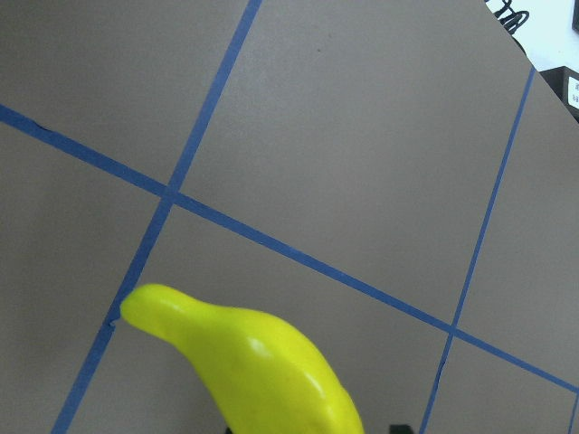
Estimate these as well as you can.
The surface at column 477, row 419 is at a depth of 56.9 cm.
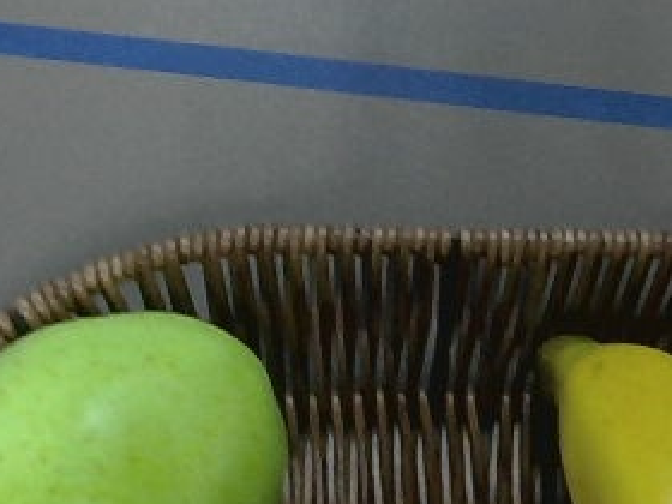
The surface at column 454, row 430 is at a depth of 28.9 cm.
